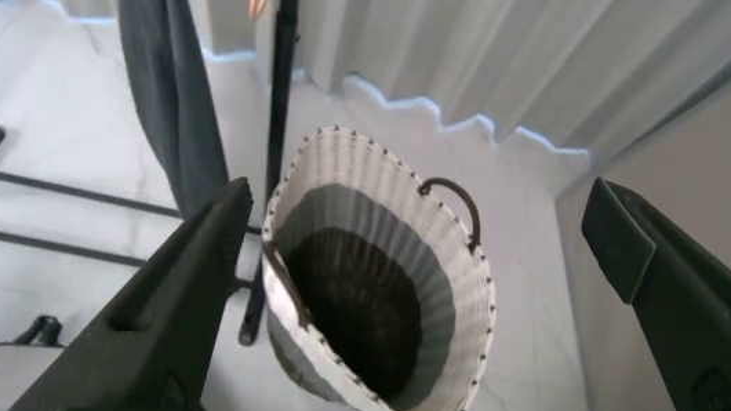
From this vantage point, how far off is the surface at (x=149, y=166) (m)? About 1.167 m.
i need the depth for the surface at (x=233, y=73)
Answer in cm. About 136.6 cm.
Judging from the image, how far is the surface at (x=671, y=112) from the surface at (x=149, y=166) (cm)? About 148.1 cm.
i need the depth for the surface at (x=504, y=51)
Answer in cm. About 121.5 cm.
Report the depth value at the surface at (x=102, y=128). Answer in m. About 1.188 m.
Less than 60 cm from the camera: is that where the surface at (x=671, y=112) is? No.
